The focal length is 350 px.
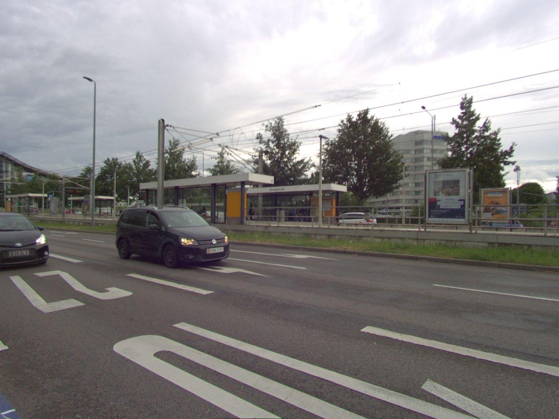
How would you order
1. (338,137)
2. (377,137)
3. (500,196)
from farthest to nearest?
(338,137)
(377,137)
(500,196)

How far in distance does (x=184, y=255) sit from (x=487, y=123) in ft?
109

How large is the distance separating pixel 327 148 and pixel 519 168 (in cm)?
2336

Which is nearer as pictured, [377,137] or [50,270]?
[50,270]

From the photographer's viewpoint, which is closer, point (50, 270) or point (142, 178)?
point (50, 270)

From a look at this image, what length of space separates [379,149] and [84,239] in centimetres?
2885

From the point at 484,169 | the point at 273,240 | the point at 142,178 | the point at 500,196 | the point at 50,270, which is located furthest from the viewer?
the point at 142,178

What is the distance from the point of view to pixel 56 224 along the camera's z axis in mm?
34254

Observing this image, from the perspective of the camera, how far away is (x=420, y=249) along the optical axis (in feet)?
36.8

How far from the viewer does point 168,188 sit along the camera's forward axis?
75.3 ft

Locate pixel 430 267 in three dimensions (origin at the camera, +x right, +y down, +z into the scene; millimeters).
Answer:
(3775, 1426, 9056)

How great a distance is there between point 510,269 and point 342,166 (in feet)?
96.4

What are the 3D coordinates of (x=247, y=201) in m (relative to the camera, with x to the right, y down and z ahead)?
(-1.80, -0.43, 19.20)

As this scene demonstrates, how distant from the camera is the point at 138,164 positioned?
67248mm

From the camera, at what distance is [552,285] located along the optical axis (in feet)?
23.1

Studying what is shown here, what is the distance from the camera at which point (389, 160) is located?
37.2m

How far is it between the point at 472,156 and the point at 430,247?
26993mm

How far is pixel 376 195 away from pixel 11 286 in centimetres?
3921

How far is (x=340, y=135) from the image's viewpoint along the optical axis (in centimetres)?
3930

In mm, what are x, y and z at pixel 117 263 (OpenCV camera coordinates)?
(-4711, 1533, 9875)

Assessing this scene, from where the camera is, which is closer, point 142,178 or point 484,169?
point 484,169

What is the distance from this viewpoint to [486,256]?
31.9 ft

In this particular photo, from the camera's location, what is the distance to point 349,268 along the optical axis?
9057 millimetres
